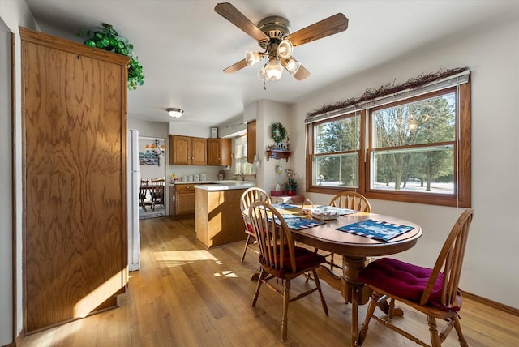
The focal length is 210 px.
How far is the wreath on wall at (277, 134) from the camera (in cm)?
371.3
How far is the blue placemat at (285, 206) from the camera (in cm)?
233.8
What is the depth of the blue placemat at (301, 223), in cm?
164.1
